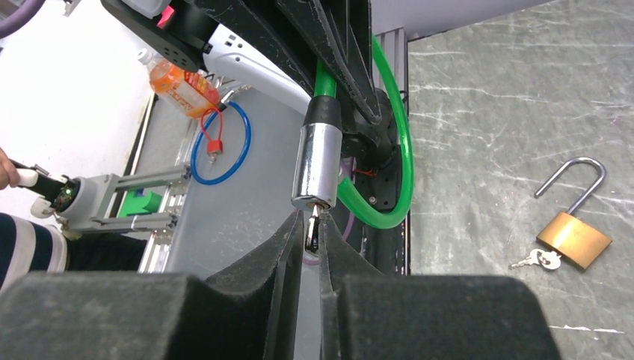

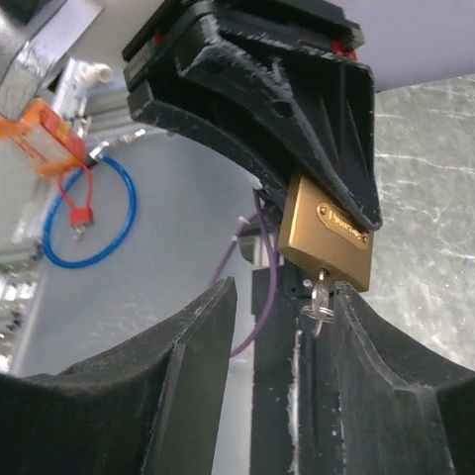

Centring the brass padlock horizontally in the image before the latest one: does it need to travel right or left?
left
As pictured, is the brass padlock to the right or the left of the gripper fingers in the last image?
right
